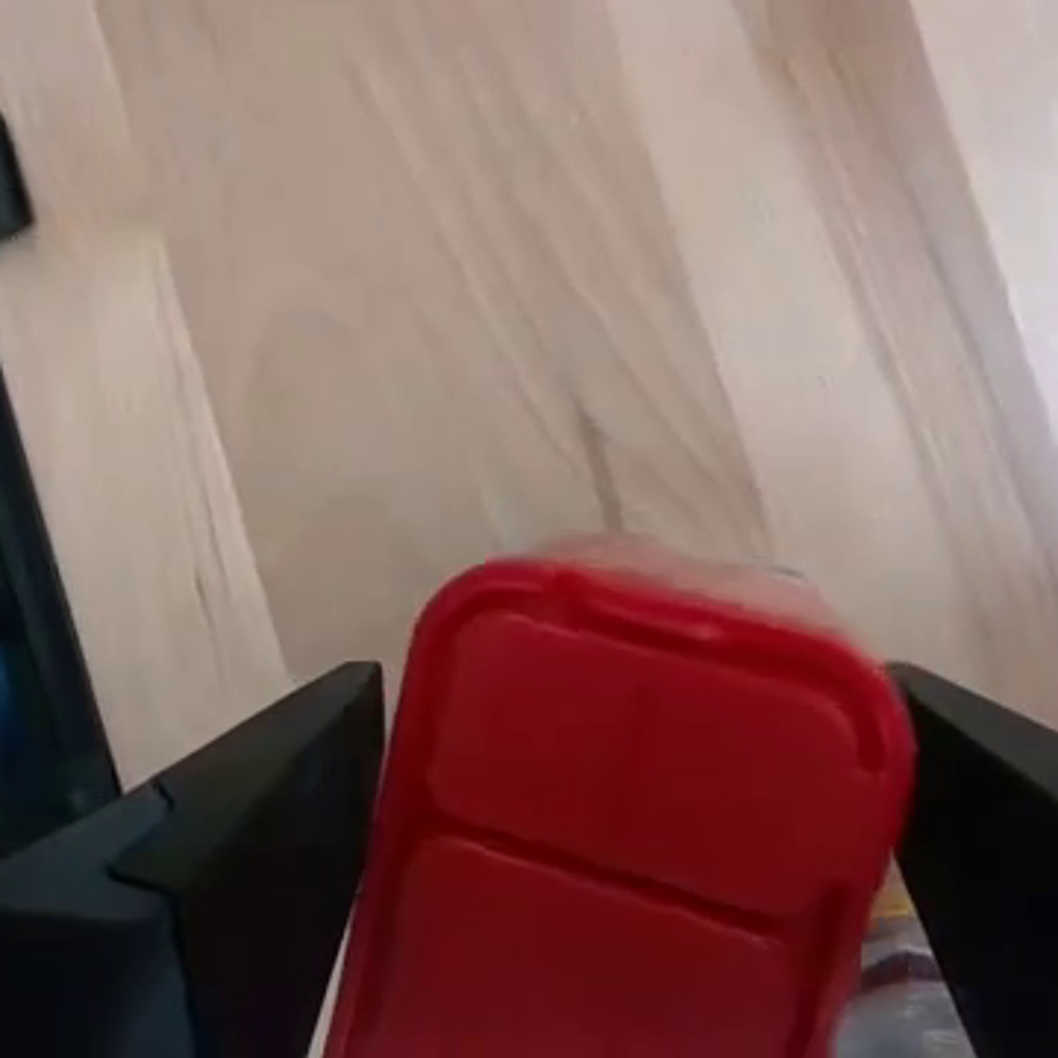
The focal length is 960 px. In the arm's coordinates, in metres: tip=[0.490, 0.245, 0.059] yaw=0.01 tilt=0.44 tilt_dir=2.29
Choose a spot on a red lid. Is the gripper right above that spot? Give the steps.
Red lid: at (618, 809)
Where the gripper would land: (625, 691)
Gap right in the picture ≈ 0.004 m
Gap up in the picture ≈ -0.007 m
Picture right, in the arm's axes = (cos(yaw), sin(yaw)) = (cos(0.01), sin(0.01)) = (1.000, 0.010)
Picture up, in the arm's axes = (-sin(yaw), cos(yaw)) = (-0.010, 1.000)
Move = gap right · picture right + gap up · picture up = 0.004 · (1.000, 0.010) + (-0.007) · (-0.010, 1.000) = (0.004, -0.007) m
Target = tip + move = (0.490, 0.245) + (0.004, -0.007) = (0.494, 0.238) m
Length of the move = √(0.004² + (-0.007)²) = 0.008 m
Lined up (within 0.02 m)? 0.008 < 0.02, so yes
